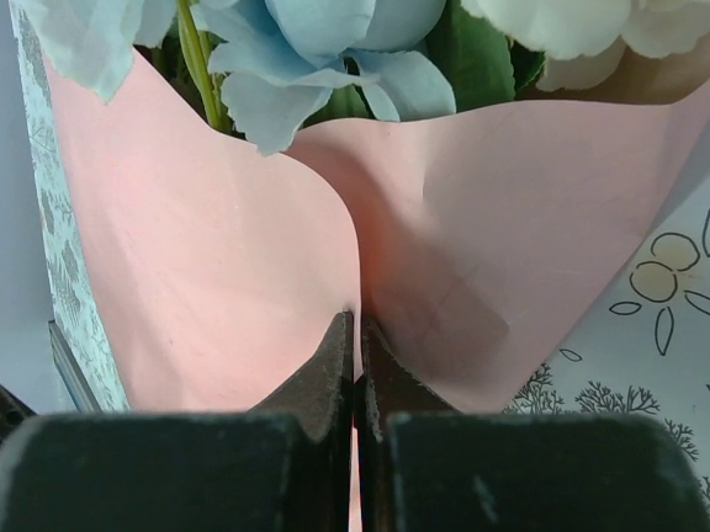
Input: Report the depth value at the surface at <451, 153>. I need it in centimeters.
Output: ~11.2 centimeters
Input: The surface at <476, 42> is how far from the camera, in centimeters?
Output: ~10.5 centimeters
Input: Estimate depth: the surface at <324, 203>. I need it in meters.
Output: ~0.141 meters
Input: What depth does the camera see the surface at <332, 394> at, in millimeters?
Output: ~86 millimeters
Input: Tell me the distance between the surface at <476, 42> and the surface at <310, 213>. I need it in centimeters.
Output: ~6.8 centimeters
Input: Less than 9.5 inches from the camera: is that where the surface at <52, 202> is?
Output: No
